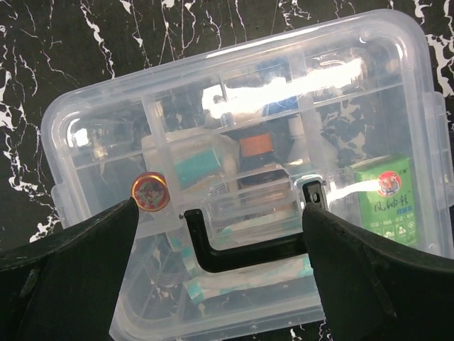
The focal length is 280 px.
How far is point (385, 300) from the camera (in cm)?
7.2
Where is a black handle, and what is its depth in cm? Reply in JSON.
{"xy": [213, 261], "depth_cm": 16.6}
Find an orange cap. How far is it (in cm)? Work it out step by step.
Pixel: (257, 145)
Edge pixels: (241, 148), (272, 141)
Span in pixels = √((272 - 241)² + (148 - 141)²) = 32 px
Real span ≈ 1.7 cm
Distance = focal length · real span / span in pixels = 280 · 1.7 / 32 = 14.9 cm
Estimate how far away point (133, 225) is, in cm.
14.3
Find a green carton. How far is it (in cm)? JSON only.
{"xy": [386, 207], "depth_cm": 16.2}
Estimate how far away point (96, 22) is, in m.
0.267
